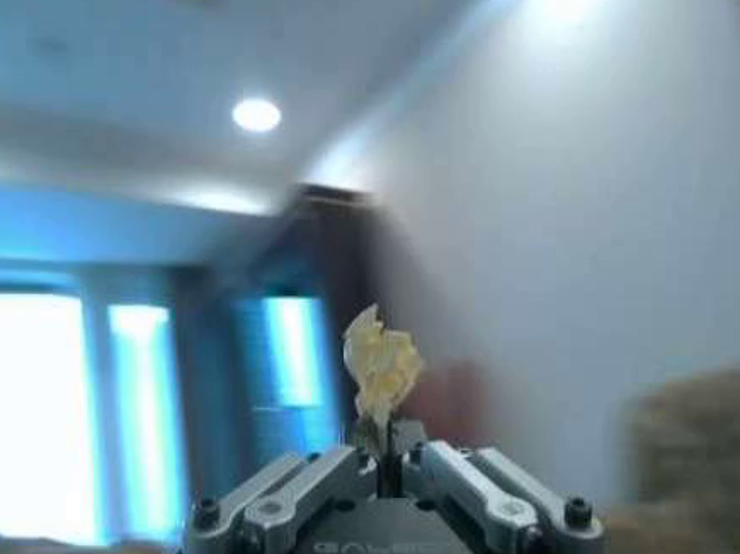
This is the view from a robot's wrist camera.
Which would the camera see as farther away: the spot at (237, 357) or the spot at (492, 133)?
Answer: The spot at (237, 357).
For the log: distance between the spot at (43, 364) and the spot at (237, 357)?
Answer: 4.4 ft.
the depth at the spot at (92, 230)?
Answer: 10.2 ft.
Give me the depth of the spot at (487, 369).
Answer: 8.2 ft.
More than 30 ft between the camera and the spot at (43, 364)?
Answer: No.
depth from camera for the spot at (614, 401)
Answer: 6.8 ft.
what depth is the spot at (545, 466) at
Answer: 7.4 ft.
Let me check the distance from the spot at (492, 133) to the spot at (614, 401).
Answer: 3.3 ft.
